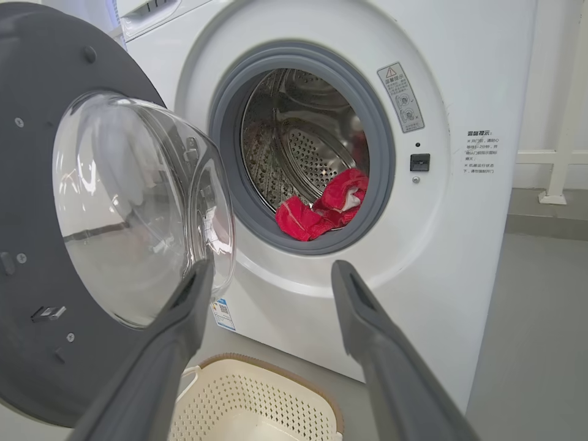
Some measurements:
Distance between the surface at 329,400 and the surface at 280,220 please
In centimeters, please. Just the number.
31
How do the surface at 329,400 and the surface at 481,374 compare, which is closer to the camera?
surface at 329,400
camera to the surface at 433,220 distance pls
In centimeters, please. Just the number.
40
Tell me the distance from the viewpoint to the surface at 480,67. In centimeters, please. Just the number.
30
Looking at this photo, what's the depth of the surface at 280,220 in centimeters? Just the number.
58
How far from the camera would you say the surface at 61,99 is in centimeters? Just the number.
24
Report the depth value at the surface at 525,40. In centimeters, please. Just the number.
28
